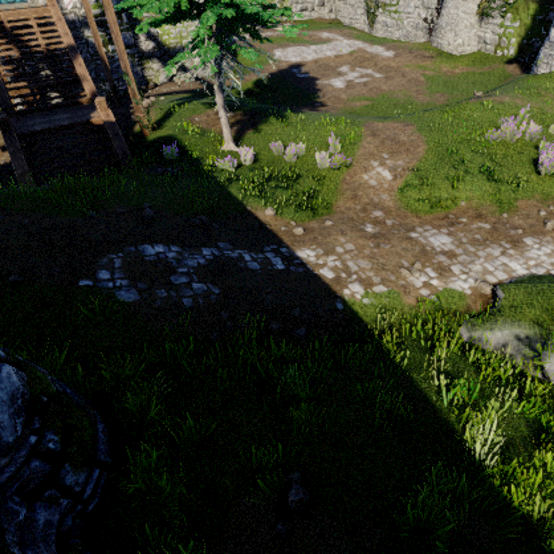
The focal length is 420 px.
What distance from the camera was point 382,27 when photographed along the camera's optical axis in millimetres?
34757

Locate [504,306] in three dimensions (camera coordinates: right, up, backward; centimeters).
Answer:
(514, -68, -911)

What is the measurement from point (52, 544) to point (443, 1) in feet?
111

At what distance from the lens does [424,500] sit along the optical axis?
5.06 m

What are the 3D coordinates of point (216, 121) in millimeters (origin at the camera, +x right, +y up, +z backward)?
(-2564, 6898, -19659)

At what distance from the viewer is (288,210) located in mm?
13049

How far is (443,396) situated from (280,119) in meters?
14.6

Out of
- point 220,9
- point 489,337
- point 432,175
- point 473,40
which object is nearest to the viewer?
point 489,337

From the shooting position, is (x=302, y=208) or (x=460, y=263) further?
(x=302, y=208)

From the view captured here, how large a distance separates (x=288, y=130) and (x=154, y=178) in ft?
23.4

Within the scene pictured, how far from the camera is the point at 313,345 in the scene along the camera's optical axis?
8355 mm

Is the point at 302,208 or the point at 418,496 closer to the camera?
the point at 418,496

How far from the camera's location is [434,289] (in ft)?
33.2

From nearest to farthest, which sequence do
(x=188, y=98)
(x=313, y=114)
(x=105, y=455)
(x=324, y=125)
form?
1. (x=105, y=455)
2. (x=324, y=125)
3. (x=313, y=114)
4. (x=188, y=98)

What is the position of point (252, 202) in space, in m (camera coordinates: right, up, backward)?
(-0.65, 2.20, -12.90)

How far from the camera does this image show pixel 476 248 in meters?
11.4

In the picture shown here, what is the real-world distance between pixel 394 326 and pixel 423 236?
376cm

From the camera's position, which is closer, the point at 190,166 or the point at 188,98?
the point at 190,166

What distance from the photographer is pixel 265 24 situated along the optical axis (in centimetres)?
1543

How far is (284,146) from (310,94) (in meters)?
8.79

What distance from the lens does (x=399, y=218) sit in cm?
1288

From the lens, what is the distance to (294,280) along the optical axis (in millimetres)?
10108

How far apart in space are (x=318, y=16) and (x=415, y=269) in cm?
3606
